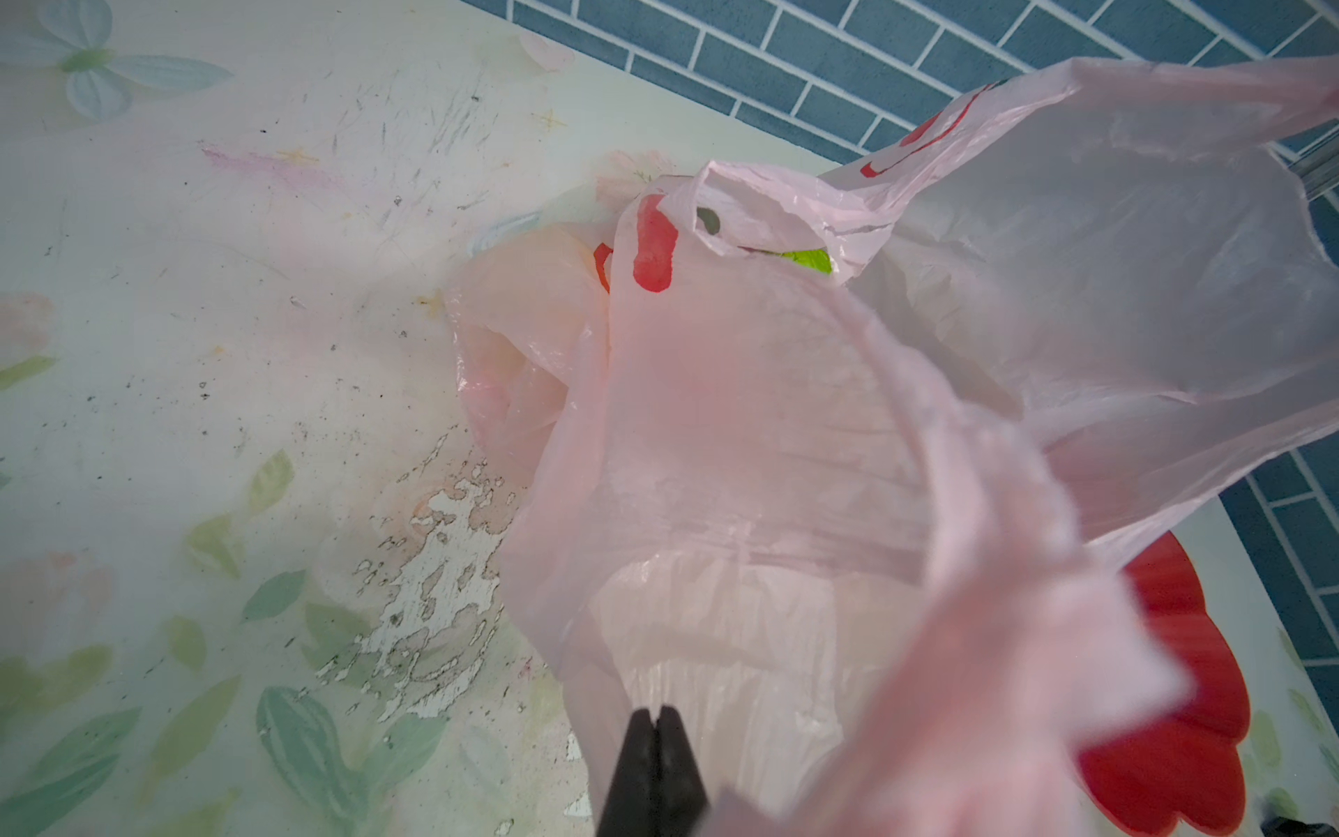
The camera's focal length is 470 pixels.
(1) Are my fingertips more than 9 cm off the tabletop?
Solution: Yes
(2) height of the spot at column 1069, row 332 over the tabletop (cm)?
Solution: 19.1 cm
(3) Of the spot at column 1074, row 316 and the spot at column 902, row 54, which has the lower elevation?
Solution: The spot at column 902, row 54
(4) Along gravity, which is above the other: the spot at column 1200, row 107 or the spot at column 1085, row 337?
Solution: The spot at column 1200, row 107
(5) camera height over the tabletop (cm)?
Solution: 26.7 cm
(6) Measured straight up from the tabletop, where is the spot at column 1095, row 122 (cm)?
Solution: 23.2 cm
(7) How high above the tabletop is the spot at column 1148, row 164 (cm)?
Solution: 23.1 cm
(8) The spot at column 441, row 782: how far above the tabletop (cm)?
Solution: 0.0 cm
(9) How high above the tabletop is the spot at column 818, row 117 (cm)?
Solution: 2.0 cm
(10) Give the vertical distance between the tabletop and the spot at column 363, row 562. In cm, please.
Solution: 0.0 cm
